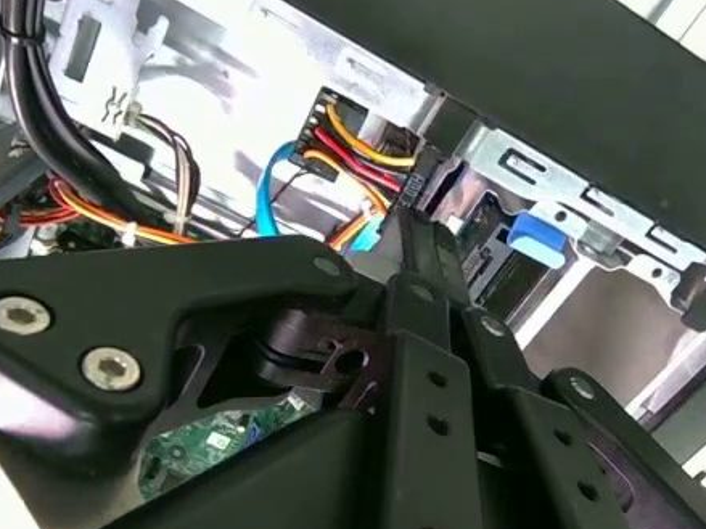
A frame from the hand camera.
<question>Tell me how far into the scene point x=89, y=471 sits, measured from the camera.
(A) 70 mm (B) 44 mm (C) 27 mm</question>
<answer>A</answer>
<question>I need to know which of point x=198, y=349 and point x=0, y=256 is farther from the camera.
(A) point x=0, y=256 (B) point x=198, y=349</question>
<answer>A</answer>
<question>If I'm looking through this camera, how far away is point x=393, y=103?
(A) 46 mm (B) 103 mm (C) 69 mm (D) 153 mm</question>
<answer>D</answer>
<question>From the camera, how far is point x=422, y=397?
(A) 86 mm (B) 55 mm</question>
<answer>A</answer>
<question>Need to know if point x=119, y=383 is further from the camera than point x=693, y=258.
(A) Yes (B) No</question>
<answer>B</answer>
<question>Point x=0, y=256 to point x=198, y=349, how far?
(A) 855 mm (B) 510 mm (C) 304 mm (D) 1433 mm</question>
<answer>C</answer>
